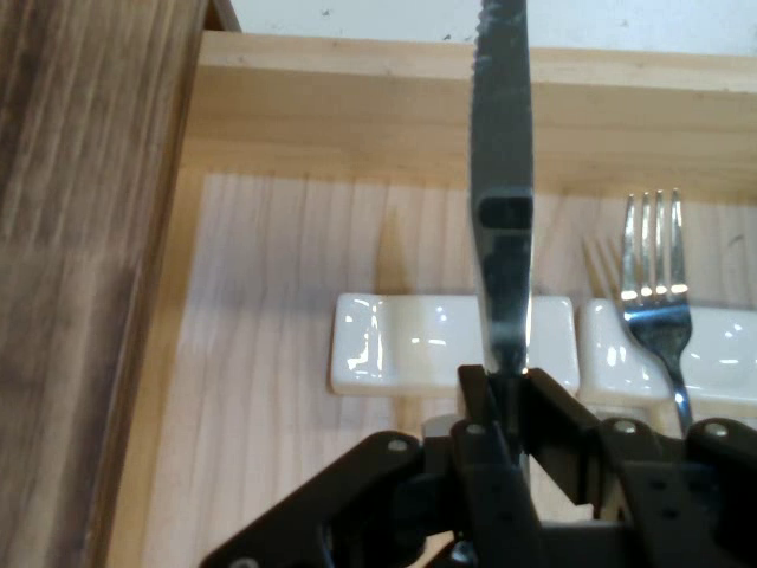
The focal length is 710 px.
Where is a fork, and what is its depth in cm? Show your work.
Pixel: (655, 304)
Edge pixels: (624, 318), (688, 311)
Size in the image = √((688 − 624)² + (318 − 311)²) = 64 px
True size ≈ 2.6 cm
Distance from the camera = focal length × true size ÷ size in the image = 710 × 2.6 ÷ 64 = 28.8 cm
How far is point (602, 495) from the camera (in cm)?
13.2
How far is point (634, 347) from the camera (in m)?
0.303
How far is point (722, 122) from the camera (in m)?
0.283
